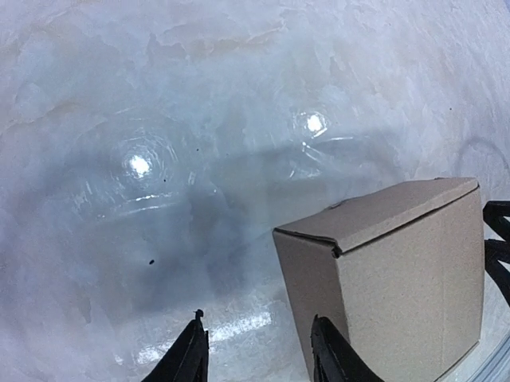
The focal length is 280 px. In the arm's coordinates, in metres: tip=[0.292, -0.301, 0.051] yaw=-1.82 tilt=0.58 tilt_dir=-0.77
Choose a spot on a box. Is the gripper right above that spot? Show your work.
Box: pixel (386, 263)
Where the gripper would land: (230, 292)
Error right in the picture ≈ 0.046 m
Error up in the picture ≈ 0.023 m
Picture right, in the arm's axes = (cos(yaw), sin(yaw)) = (cos(-1.82), sin(-1.82)) = (-0.247, -0.969)
Picture up, in the arm's axes = (-sin(yaw), cos(yaw)) = (0.969, -0.247)
Move = error right × picture right + error up × picture up = 0.046 × (-0.247, -0.969) + 0.023 × (0.969, -0.247) = (0.011, -0.050) m
Goal = tip + move = (0.292, -0.301) + (0.011, -0.050) = (0.303, -0.351) m
Length of the move = √(0.011² + (-0.050)²) = 0.051 m
Lined up (within 0.02 m)? 0.051 ≥ 0.02, so no
